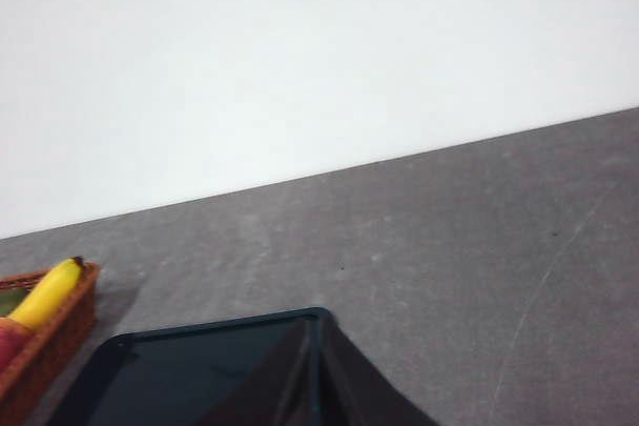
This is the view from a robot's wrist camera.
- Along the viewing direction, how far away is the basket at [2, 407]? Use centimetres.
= 42.6
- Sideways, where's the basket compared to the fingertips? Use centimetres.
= left by 27.8
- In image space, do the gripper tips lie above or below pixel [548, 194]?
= below
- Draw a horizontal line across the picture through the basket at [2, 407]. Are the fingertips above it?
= yes
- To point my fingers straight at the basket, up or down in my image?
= down
